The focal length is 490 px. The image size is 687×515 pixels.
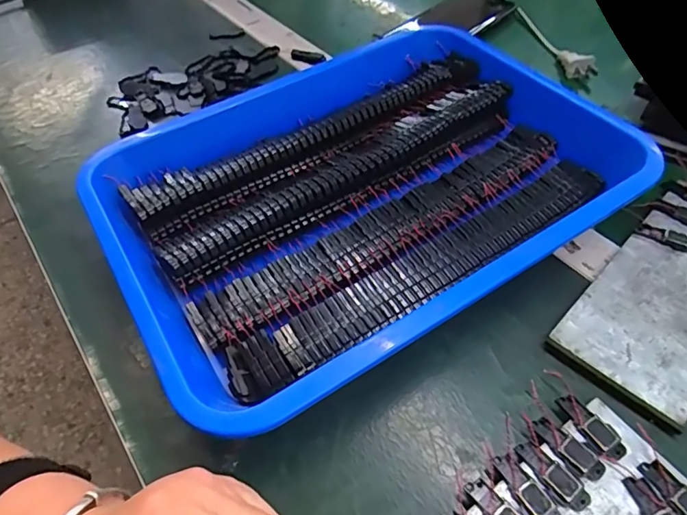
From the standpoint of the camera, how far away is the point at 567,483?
246mm

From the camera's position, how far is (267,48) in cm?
53.9

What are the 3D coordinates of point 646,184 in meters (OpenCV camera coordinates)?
(0.200, -0.048, 0.324)

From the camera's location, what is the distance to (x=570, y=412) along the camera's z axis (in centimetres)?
27.0

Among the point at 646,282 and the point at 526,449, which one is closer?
the point at 526,449

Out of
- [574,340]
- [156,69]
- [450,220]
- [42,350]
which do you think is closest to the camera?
[574,340]

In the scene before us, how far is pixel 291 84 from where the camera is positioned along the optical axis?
0.425 m

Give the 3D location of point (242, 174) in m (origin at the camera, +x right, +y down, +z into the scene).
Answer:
(-0.077, -0.063, 0.374)

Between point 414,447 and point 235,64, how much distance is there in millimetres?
435

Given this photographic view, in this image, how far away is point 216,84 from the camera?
1.619ft

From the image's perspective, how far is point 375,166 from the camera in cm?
36.5

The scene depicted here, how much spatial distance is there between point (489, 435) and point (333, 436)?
87 millimetres

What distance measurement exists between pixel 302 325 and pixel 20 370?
120.2cm

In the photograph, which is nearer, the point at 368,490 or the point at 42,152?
the point at 368,490

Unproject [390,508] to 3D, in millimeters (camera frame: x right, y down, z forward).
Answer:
(24, 129, 252)

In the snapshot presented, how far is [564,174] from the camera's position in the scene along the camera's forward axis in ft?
1.225

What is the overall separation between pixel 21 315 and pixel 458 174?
135.4 centimetres

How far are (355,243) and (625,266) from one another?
18.3 cm

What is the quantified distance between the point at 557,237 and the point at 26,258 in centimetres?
159.2

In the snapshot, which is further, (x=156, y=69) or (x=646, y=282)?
(x=156, y=69)

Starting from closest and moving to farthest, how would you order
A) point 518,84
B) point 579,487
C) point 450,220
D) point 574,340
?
1. point 579,487
2. point 574,340
3. point 450,220
4. point 518,84

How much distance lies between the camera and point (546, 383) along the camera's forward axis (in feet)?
0.953

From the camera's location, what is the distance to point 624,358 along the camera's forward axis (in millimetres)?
289
